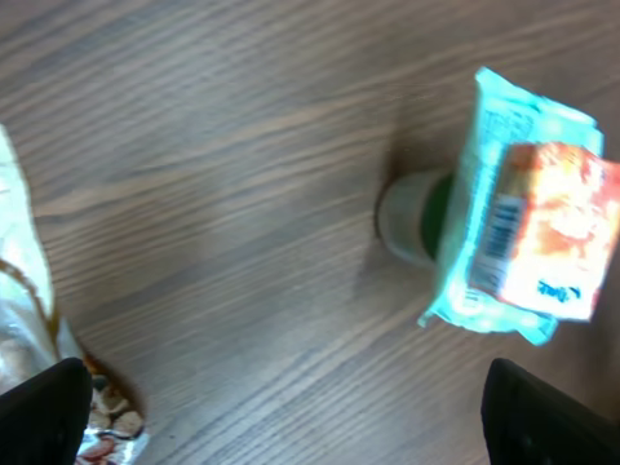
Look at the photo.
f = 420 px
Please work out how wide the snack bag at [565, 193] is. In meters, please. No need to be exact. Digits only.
0.06

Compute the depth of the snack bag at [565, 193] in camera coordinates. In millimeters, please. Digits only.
187

